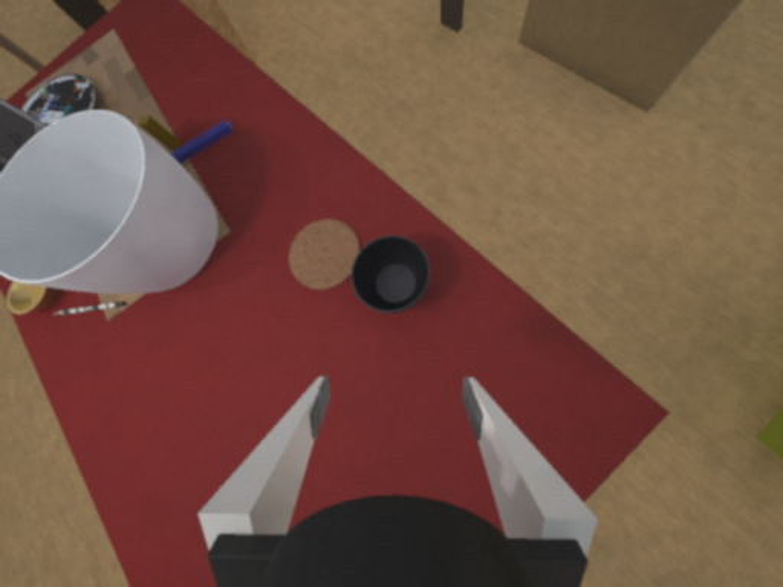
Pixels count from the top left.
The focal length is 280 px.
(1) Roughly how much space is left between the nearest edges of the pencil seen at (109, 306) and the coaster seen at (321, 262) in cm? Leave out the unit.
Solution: 27.5
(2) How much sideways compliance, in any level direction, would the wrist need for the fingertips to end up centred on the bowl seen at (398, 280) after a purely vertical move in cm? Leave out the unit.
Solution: 11.7
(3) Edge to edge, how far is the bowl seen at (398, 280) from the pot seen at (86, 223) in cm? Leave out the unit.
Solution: 23.0
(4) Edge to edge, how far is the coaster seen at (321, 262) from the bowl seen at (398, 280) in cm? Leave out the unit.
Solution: 2.5
